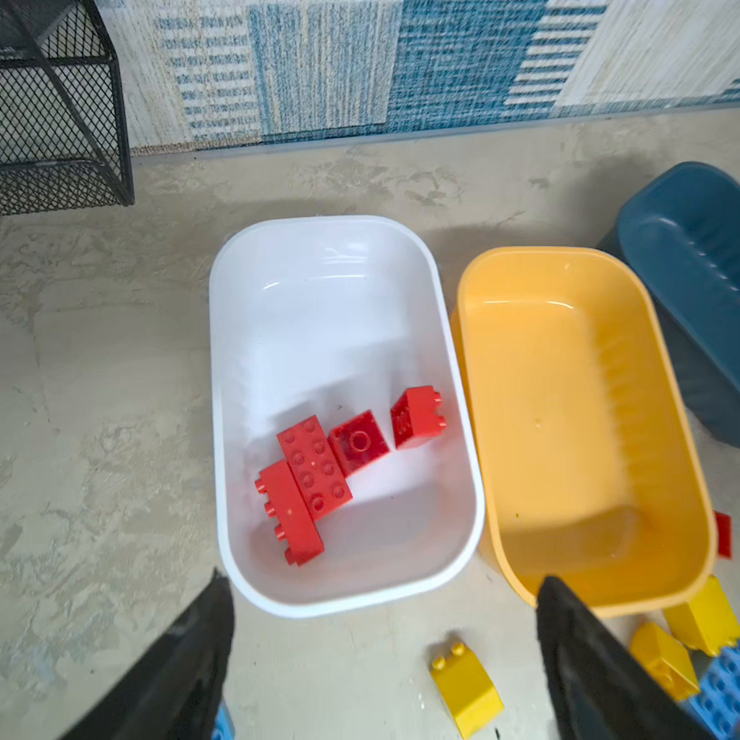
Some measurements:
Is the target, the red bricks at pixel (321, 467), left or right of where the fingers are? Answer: The red bricks at pixel (321, 467) lie to the gripper's left.
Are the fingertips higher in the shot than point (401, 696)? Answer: Yes.
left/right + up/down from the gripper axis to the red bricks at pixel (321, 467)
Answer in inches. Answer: To center the red bricks at pixel (321, 467) on the tool axis, the gripper moves 1.6 inches left and 4.4 inches down.
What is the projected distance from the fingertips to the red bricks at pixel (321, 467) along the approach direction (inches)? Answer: Counting only the direction the gripper points, the red bricks at pixel (321, 467) are ahead of the jaw tips by 6.7 inches.
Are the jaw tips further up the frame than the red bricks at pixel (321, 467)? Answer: No.
